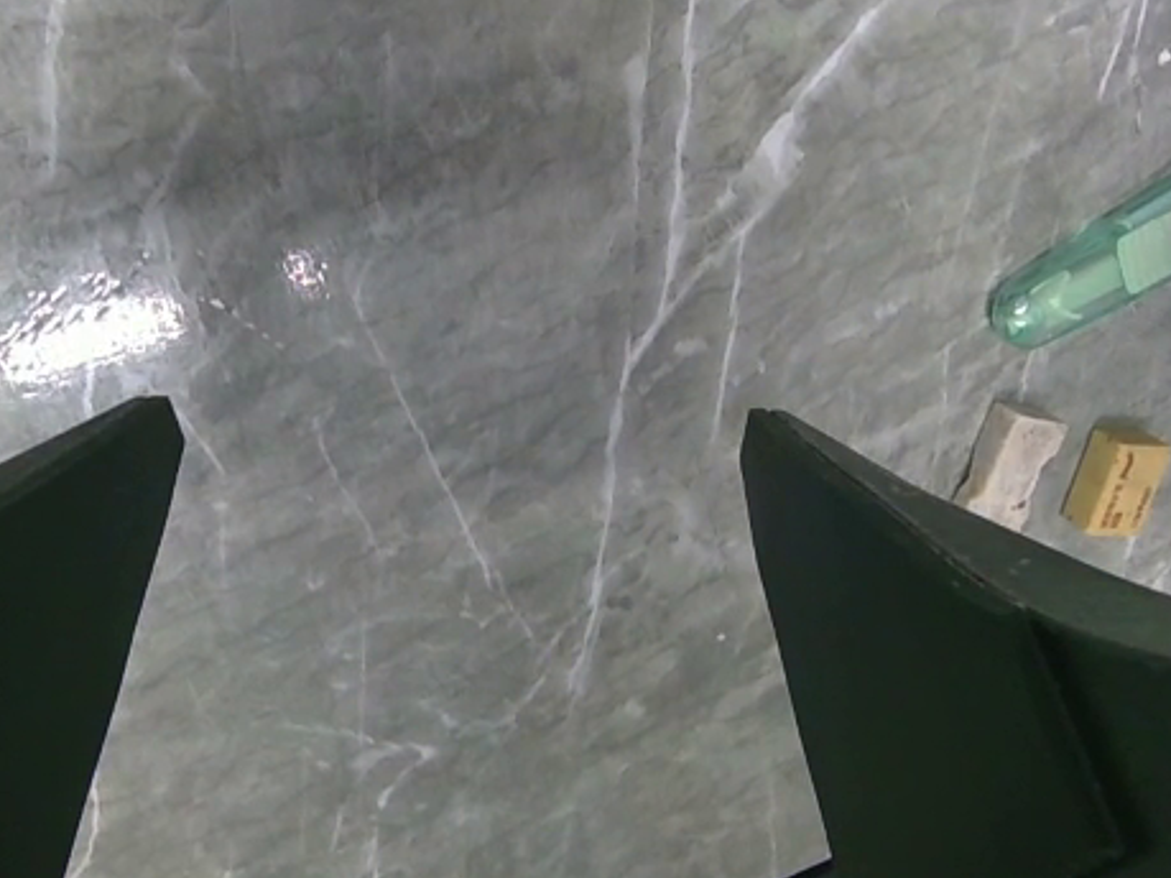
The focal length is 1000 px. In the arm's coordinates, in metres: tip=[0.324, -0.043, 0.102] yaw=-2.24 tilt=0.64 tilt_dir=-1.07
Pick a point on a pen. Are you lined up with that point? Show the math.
Pen: at (1126, 251)
Where the gripper would land if lowered vertically: (365, 268)
Offset right in the picture ≈ 0.214 m
Offset up in the picture ≈ -0.004 m
Picture right, in the arm's axes = (cos(yaw), sin(yaw)) = (cos(-2.24), sin(-2.24)) = (-0.620, -0.784)
Picture up, in the arm's axes = (-sin(yaw), cos(yaw)) = (0.784, -0.620)
Move = offset right * picture right + offset up * picture up = 0.214 * (-0.620, -0.784) + (-0.004) * (0.784, -0.620) = (-0.136, -0.165) m
New position = tip + move = (0.324, -0.043) + (-0.136, -0.165) = (0.188, -0.208) m
Distance to move = sqrt((-0.136)^2 + (-0.165)^2) = 0.214 m
Lined up (within 0.02 m)? 0.214 >= 0.02, so no
